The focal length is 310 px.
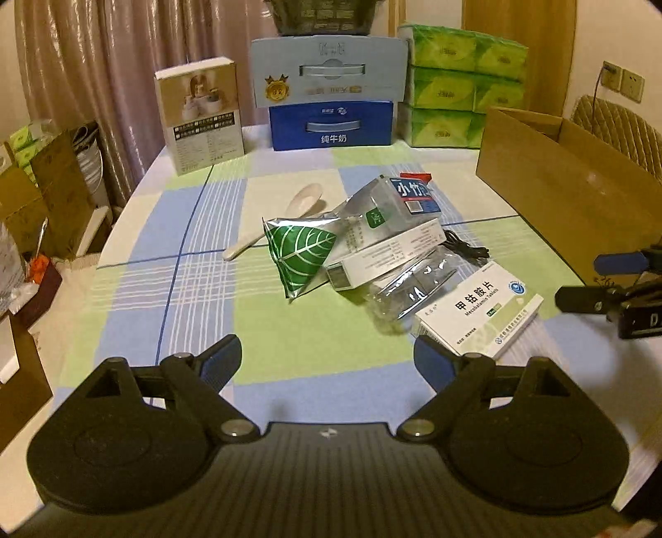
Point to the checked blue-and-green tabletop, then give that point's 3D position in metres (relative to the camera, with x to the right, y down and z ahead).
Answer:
(174, 286), at (-0.163, 0.023, 0.298)

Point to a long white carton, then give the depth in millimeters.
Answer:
(385, 257), 277 millimeters

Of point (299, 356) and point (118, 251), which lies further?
point (118, 251)

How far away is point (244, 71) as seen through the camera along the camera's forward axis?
1212 mm

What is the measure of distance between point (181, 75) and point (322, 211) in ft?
1.055

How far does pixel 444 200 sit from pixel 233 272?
11.96 inches

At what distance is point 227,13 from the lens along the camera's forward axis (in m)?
1.000

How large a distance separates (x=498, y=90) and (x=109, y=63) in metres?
1.574

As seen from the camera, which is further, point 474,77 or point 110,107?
point 110,107

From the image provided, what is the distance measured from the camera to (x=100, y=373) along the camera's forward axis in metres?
0.073

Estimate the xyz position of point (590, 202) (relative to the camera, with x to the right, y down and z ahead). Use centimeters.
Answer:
(30.1, -7.1, 25.3)

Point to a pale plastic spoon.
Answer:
(290,211)

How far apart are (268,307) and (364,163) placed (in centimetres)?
32.4

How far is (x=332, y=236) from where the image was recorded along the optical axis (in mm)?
296

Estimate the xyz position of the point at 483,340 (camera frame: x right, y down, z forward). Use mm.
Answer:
(122, 59, 215)

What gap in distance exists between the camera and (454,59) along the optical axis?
438 millimetres

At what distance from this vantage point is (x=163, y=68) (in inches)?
42.13

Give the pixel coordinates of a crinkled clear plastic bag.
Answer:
(410, 294)

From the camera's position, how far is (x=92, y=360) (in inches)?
8.76

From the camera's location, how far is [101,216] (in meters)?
1.037

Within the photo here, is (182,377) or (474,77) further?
(474,77)
